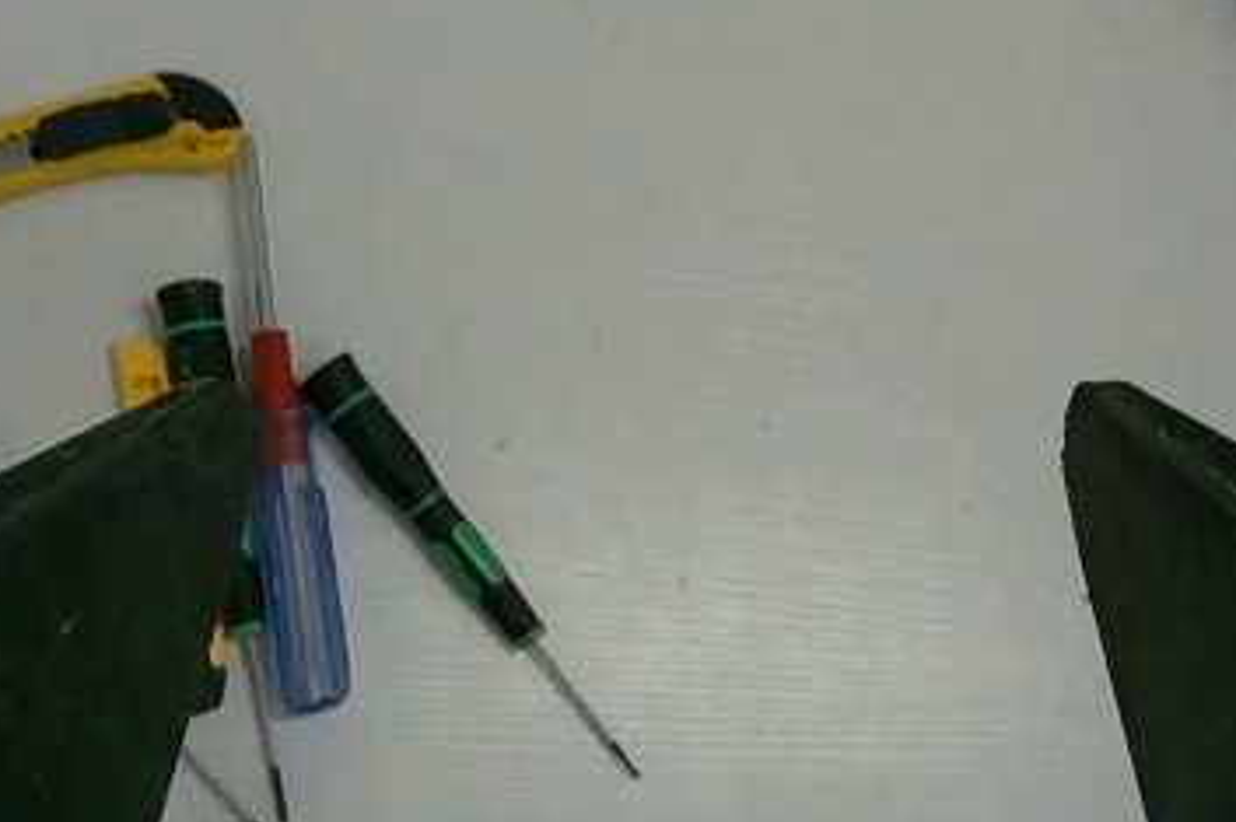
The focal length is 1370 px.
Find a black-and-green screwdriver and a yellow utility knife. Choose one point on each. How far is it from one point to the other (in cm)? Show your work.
Black-and-green screwdriver: pixel (355, 414), depth: about 37.6 cm
Yellow utility knife: pixel (159, 120), depth: about 38.4 cm
Gap in the image plane: about 10.0 cm
Depth gap = 38.4 - 37.6 = 0.8 cm
Straight-line distance = sqrt(gap in the image plane^2 + depth gap^2) = sqrt(10.0^2 + 0.8^2) = 10.0 cm
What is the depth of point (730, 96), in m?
0.47
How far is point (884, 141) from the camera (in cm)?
48.4
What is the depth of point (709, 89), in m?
0.47
